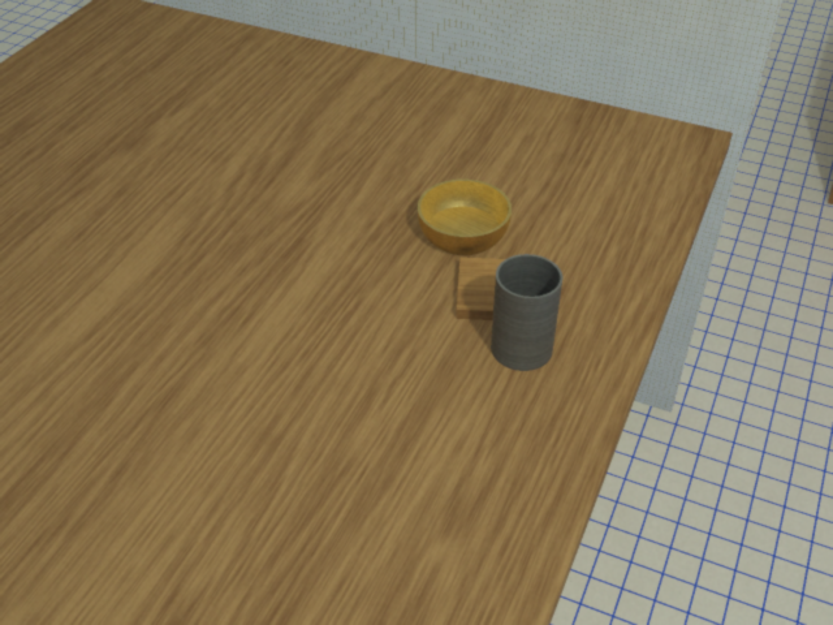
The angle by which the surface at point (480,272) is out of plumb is 90 degrees.
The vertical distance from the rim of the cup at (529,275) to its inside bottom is 85mm.
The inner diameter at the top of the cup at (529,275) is 54mm.
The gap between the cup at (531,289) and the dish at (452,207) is 101mm.
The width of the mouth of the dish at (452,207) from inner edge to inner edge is 92mm.
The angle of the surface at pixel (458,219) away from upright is 90 degrees.
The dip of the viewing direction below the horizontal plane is 44 degrees.
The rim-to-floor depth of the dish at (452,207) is 29mm.
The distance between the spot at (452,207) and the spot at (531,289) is 201mm.
